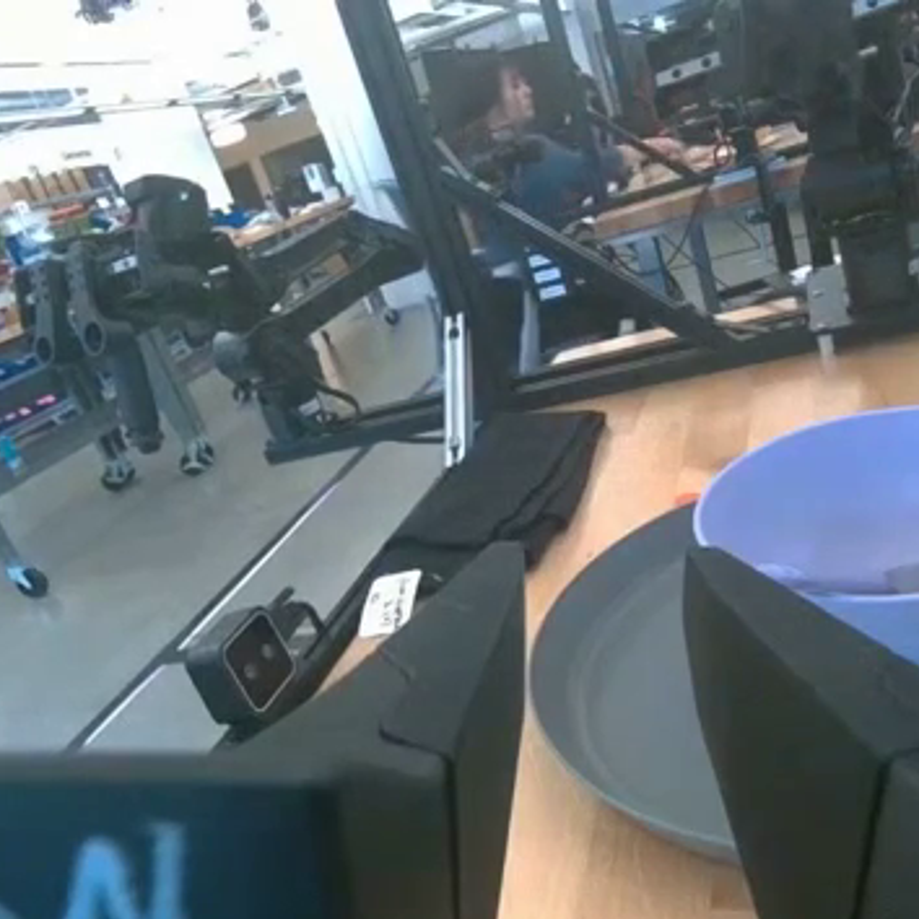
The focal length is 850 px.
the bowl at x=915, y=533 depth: 15 inches
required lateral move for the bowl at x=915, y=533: Right
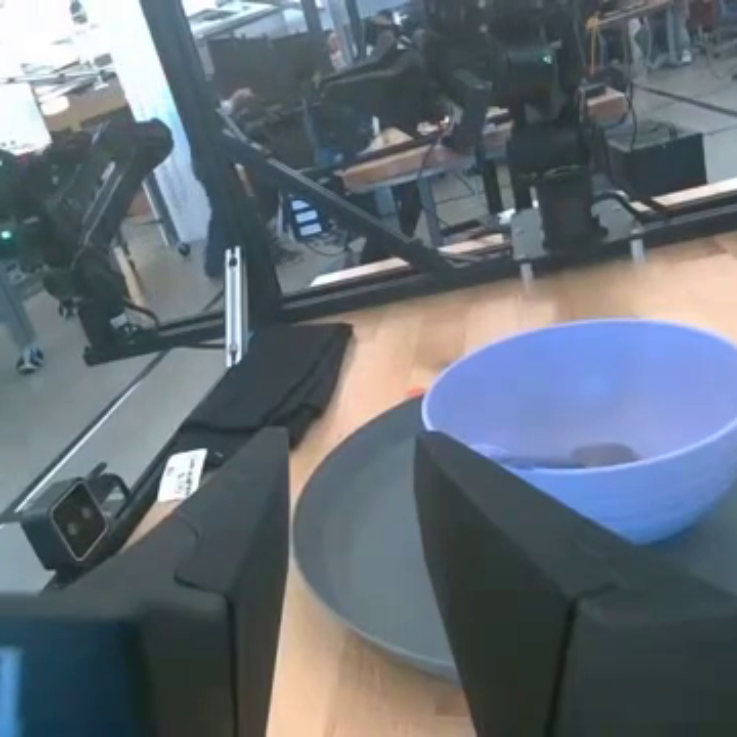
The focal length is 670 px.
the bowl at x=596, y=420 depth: 15 inches
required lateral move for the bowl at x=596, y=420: Right
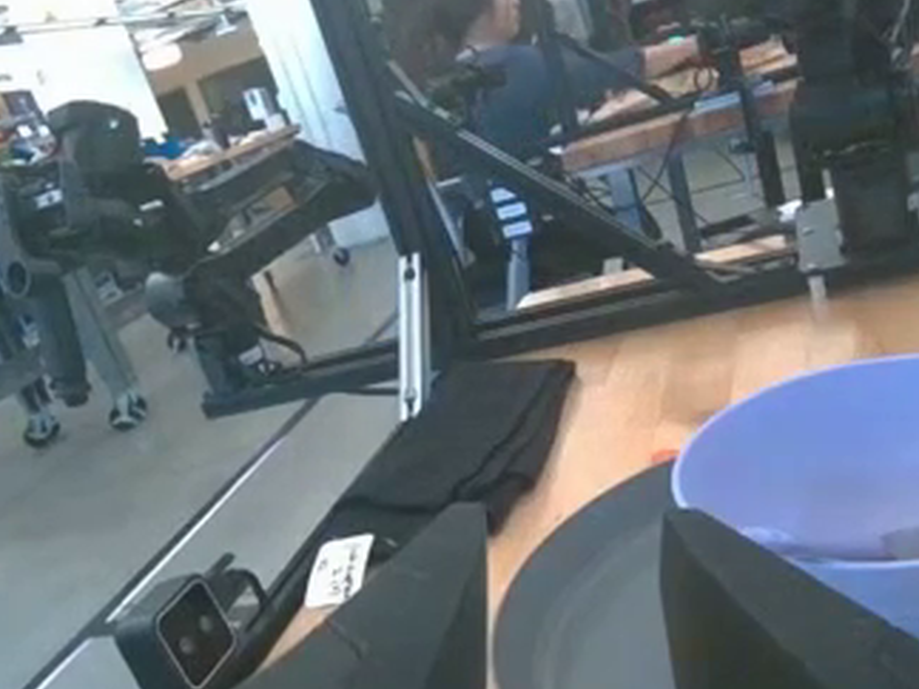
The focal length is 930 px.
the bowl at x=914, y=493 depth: 15 inches
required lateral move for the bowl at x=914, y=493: Right
